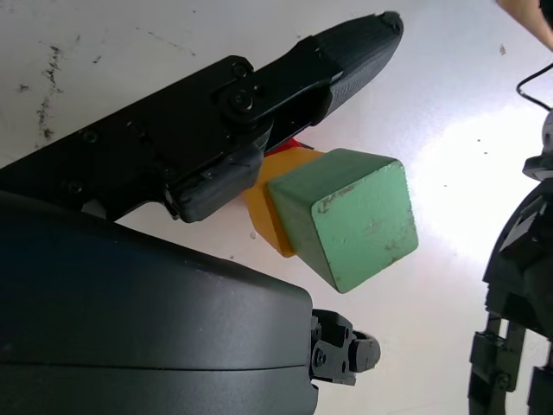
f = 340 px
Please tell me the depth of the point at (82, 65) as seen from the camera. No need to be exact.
Around 9 in

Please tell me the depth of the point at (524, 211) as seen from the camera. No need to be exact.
Around 9 in

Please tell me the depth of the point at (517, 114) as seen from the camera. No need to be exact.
Around 14 in

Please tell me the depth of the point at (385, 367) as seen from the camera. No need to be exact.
Around 16 in

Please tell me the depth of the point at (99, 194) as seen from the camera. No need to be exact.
Around 3 in

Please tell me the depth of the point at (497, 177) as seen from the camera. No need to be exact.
Around 15 in

